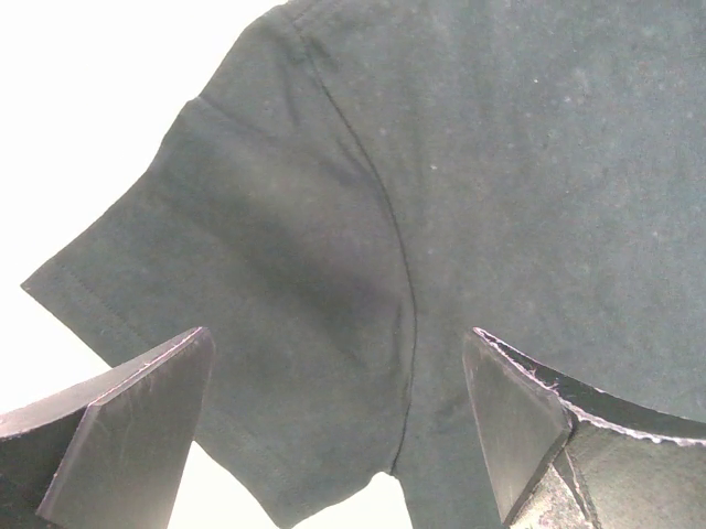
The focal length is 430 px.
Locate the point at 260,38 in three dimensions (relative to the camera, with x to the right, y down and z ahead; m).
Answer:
(-0.043, -0.100, 0.184)

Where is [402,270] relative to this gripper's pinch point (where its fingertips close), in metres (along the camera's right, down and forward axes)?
(0.028, -0.023, 0.061)

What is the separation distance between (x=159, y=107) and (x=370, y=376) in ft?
0.52

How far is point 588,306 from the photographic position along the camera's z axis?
0.742 feet

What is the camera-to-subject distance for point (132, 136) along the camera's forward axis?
7.23 inches

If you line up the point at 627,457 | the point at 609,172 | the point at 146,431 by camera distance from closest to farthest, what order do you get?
1. the point at 627,457
2. the point at 146,431
3. the point at 609,172

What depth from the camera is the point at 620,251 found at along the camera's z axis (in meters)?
0.22

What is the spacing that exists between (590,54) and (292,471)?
25.3cm

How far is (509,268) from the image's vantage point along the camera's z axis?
0.22m

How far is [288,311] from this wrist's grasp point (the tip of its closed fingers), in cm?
6.2

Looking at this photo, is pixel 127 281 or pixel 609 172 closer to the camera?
pixel 127 281

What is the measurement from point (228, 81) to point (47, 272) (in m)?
0.12

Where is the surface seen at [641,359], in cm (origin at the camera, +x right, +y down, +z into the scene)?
(15.6, 5.1, 23.6)

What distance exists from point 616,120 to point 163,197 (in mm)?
220

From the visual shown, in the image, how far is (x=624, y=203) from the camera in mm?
220

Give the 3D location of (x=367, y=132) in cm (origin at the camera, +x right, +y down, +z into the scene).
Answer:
(0.4, -6.2, 19.7)

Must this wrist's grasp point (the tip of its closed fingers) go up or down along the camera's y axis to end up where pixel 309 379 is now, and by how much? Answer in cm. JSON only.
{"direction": "down", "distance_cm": 3.1}

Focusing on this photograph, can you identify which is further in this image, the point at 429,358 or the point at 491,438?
the point at 429,358

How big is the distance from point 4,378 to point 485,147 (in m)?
0.25

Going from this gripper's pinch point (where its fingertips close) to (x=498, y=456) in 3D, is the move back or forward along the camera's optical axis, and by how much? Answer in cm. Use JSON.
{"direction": "back", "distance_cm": 3.4}

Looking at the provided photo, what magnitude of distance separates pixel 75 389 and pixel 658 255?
0.855ft

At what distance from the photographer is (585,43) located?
204 millimetres

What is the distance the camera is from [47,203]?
18.3 cm

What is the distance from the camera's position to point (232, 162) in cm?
19.1

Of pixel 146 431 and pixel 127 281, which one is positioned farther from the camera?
pixel 127 281

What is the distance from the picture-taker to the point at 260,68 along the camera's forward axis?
7.34 inches

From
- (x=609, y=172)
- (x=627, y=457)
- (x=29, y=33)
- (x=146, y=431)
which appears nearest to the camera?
(x=627, y=457)
